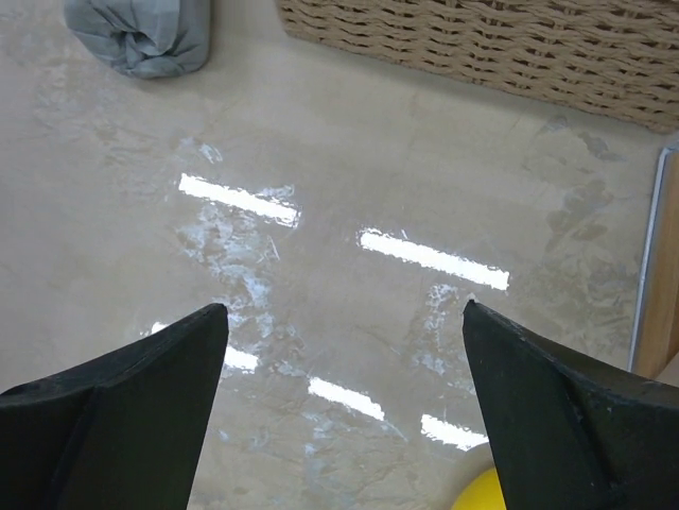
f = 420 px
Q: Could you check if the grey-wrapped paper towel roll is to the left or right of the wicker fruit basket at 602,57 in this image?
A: Left.
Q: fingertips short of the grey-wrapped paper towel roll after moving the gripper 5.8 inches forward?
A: Yes.
